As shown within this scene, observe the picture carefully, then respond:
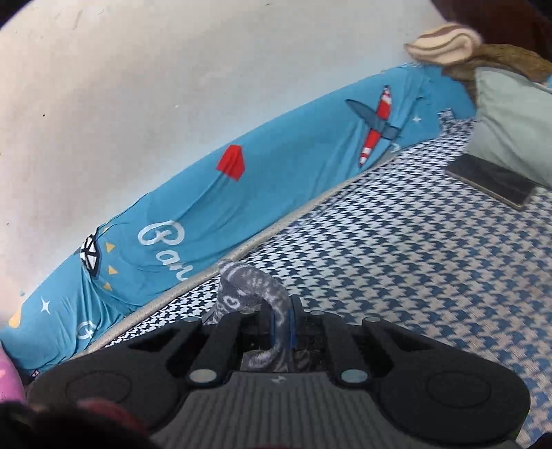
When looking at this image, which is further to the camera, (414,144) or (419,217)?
(414,144)

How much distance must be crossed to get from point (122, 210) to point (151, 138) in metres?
0.166

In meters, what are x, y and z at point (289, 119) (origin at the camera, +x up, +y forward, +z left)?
(0.229, 0.454, -0.021)

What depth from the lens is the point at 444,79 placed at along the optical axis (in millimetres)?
422

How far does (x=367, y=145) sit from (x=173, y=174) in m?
0.404

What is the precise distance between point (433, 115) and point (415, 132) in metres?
0.088

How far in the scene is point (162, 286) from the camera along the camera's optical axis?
443 mm

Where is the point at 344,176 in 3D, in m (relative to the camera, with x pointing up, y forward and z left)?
(0.122, 0.480, -0.129)

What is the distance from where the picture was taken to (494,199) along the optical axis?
0.276 meters

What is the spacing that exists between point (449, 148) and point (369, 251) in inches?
12.51

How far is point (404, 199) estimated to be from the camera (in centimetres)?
37.1

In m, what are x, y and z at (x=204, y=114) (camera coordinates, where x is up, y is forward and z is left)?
(0.253, 0.463, 0.150)

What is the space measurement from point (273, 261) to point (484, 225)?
318mm

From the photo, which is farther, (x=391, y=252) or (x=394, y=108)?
(x=394, y=108)

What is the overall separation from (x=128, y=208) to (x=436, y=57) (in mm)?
755

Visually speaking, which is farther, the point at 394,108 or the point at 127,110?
the point at 394,108

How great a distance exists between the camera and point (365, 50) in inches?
19.33

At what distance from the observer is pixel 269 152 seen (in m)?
0.445

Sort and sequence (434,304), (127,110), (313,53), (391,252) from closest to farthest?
(434,304), (391,252), (127,110), (313,53)

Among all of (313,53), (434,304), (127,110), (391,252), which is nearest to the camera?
(434,304)

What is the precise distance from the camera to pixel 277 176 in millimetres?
455

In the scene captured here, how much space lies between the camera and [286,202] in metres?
0.465

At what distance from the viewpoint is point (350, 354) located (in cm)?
6.6
